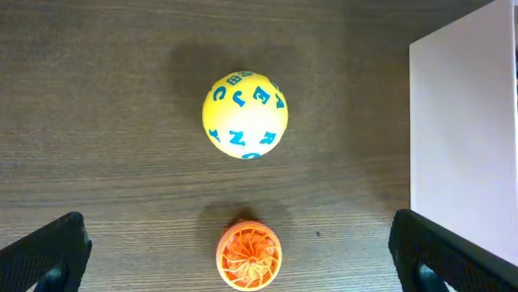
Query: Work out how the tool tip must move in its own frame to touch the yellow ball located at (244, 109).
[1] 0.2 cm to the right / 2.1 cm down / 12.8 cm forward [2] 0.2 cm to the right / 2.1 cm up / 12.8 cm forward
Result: [1]
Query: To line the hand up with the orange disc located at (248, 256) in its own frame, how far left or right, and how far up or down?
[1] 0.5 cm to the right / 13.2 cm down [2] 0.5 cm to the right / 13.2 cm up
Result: [1]
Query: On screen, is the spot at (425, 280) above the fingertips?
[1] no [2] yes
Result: [1]
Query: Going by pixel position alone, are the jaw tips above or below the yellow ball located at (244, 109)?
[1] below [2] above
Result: [1]
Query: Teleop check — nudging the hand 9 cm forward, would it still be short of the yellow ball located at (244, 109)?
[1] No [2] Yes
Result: [2]
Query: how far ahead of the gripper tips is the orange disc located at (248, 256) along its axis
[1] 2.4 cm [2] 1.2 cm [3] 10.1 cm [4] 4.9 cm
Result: [3]
